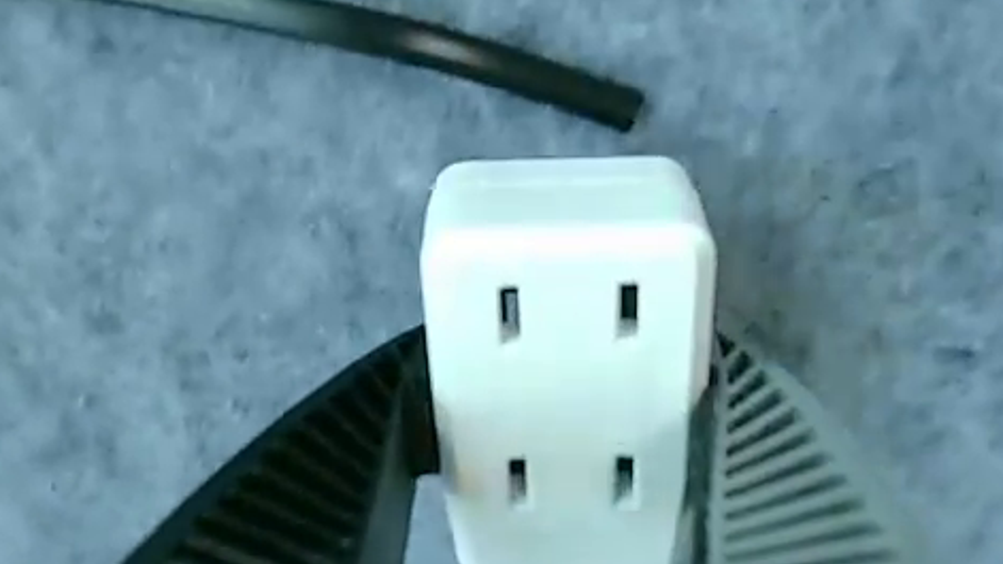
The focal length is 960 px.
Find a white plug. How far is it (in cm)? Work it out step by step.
Position in the image: (567, 267)
Opposite edges: (431, 374), (708, 374)
Size in pixels = 708 - 431 = 277 px
Real size ≈ 3.2 cm
Depth = focal length · real size / size in pixels = 960 · 3.2 / 277 = 11.1 cm
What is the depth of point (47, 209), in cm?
13.7
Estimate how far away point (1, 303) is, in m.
0.144
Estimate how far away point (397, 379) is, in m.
0.118
